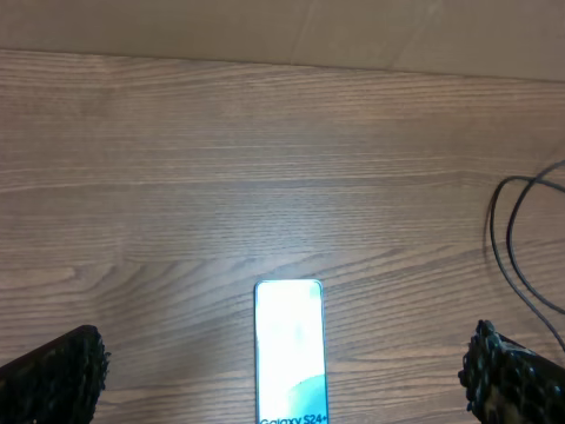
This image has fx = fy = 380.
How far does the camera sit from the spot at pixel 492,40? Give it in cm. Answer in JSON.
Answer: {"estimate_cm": 50.2}
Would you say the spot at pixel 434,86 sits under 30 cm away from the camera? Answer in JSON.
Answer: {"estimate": false}
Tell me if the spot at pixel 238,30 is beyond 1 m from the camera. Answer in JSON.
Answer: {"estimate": false}
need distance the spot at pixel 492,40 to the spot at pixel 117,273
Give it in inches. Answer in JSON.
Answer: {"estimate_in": 21.7}
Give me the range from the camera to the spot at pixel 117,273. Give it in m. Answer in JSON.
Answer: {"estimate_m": 0.404}
